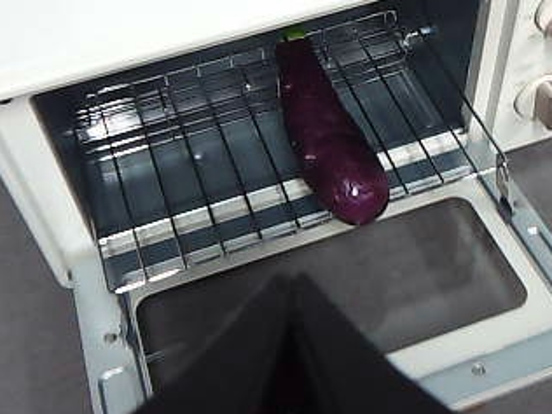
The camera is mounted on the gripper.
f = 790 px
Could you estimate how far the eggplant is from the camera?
Roughly 44.0 centimetres from the viewpoint.

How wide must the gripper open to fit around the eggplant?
Around 4.0 centimetres across.

